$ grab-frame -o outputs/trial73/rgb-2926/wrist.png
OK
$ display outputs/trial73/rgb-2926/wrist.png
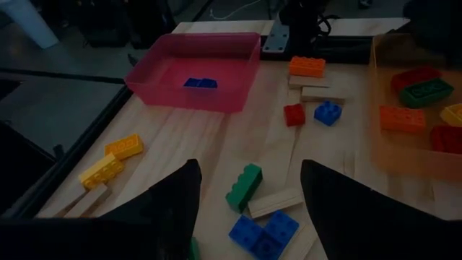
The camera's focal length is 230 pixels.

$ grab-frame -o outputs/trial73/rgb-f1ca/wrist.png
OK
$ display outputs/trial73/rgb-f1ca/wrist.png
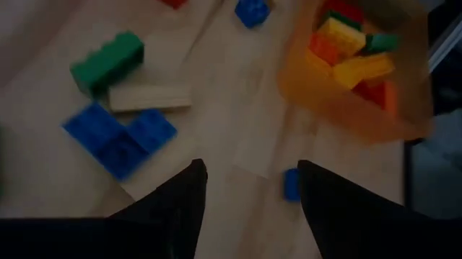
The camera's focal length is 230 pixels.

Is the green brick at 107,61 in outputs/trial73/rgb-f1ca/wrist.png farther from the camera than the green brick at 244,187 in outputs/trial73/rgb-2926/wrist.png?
no
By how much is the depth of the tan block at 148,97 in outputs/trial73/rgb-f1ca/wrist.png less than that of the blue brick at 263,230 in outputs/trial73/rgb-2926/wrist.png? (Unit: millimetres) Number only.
71
